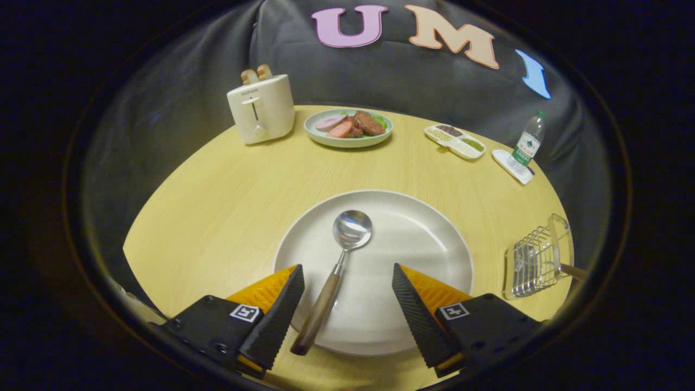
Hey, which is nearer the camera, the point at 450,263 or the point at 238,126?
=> The point at 450,263
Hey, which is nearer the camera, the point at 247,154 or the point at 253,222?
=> The point at 253,222
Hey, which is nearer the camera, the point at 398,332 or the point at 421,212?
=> The point at 398,332
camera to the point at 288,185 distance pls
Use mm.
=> Roughly 283mm
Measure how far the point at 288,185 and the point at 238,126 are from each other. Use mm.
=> Roughly 236mm
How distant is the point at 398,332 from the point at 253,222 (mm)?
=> Roughly 244mm
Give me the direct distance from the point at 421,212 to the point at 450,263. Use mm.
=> Roughly 83mm
